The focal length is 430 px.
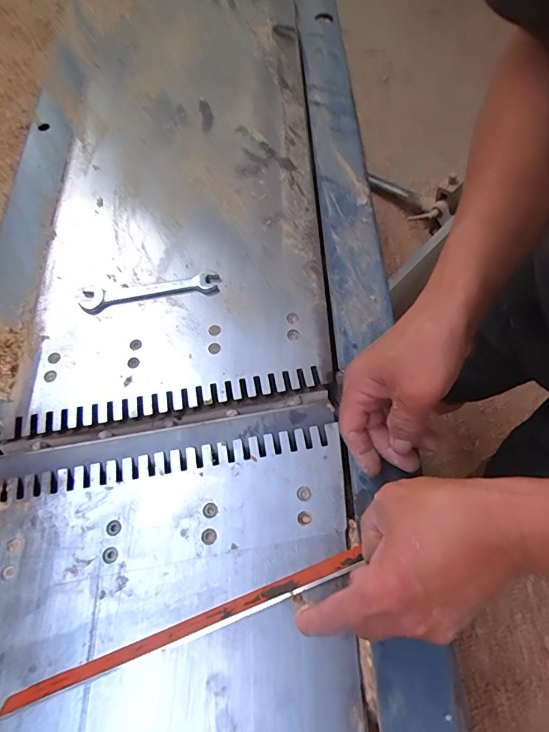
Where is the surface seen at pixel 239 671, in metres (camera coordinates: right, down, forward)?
(-0.026, 0.222, 0.311)

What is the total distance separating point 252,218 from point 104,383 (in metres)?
0.247

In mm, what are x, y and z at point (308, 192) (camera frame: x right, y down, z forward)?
(40, -208, 519)

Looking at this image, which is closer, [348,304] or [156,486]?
[156,486]

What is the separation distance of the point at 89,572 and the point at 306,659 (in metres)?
0.180

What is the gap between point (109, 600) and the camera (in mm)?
334

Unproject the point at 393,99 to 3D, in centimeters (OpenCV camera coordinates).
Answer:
(56.6, -125.7, 204.9)

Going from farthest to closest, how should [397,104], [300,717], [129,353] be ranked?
1. [397,104]
2. [129,353]
3. [300,717]

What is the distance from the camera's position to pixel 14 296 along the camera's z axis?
0.463m

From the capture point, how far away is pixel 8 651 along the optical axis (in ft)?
1.050

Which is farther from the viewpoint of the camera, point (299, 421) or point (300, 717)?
point (299, 421)

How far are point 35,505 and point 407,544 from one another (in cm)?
30.4

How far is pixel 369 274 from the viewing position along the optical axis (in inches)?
18.38

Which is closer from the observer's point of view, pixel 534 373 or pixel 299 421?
pixel 299 421

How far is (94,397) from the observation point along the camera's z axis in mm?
411

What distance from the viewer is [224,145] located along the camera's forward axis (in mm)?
556

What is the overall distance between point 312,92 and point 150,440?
50.8 cm

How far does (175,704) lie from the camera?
12.01 inches

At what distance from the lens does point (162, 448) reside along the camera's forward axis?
0.388m

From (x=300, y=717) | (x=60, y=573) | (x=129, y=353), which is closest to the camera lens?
(x=300, y=717)

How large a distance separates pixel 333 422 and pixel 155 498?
0.170 m

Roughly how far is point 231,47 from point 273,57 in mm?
70

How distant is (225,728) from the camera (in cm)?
29.8
